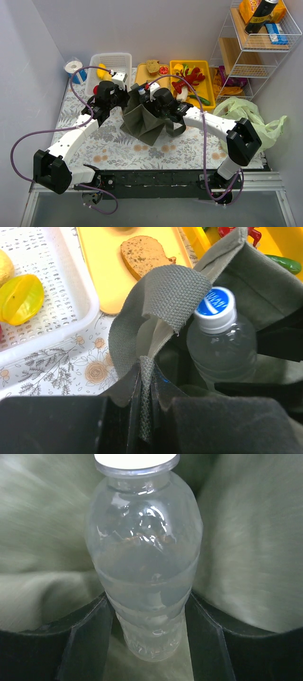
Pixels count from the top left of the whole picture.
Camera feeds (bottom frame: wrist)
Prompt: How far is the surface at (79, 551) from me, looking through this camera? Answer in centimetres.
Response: 15.4 cm

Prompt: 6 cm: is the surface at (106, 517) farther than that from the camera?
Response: yes

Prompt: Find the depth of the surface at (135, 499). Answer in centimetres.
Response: 9.2 cm

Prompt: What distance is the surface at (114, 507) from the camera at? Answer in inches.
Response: 3.7 in

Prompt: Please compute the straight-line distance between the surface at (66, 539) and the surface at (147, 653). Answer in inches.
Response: 4.6 in

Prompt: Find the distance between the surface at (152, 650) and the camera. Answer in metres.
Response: 0.160 m

